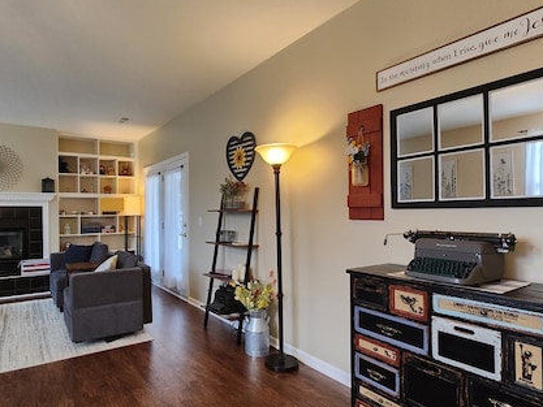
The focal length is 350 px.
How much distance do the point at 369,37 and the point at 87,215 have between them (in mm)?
5740

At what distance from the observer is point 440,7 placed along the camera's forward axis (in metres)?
2.23

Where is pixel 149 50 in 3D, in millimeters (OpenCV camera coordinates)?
(-1130, -1396, 3089)

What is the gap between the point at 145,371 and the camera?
108 inches

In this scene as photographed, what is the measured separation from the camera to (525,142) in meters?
1.90

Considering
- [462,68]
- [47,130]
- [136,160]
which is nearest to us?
[462,68]

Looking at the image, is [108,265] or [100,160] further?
[100,160]

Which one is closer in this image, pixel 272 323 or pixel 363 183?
pixel 363 183

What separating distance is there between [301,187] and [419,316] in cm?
155

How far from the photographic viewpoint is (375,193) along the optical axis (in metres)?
2.53

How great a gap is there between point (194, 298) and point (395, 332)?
11.2 ft

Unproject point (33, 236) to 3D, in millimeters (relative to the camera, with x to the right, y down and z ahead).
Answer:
(-4057, 553, 5413)

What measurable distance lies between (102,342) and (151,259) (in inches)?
118

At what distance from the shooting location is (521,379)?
4.93 ft

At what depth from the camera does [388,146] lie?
2490 millimetres

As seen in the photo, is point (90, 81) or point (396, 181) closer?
point (396, 181)

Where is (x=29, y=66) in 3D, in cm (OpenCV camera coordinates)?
(-245, -138, 326)

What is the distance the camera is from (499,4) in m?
1.99

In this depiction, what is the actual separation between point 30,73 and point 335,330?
154 inches

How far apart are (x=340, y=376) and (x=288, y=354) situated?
23.2 inches

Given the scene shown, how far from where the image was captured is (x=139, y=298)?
3558 mm

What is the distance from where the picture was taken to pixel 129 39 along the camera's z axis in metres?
2.88

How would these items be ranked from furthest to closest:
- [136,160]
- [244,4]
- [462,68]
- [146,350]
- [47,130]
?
[136,160] > [47,130] > [146,350] > [244,4] > [462,68]
